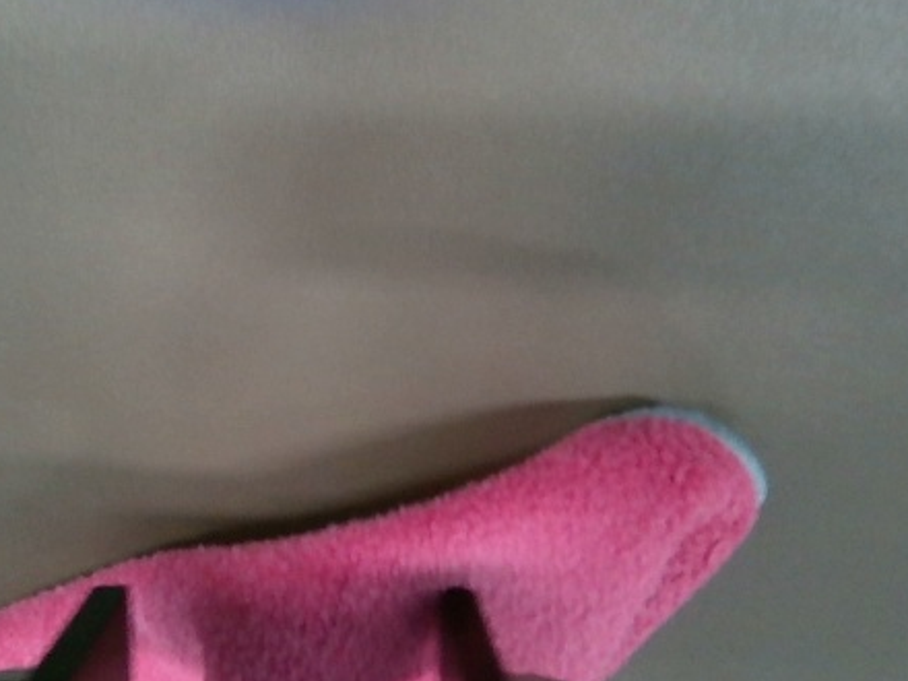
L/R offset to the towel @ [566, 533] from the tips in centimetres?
right by 5.3cm
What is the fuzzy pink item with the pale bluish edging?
A cloth or towel.
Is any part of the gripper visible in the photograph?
Yes, it is.
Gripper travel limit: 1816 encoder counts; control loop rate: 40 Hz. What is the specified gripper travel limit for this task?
The specified gripper travel limit is 1816 encoder counts.
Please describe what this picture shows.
The picture shows a close view of a fuzzy pink cloth with a pale edge lying on a plain greyish-brown surface, with dark, blurry gripper tips at the bottom.
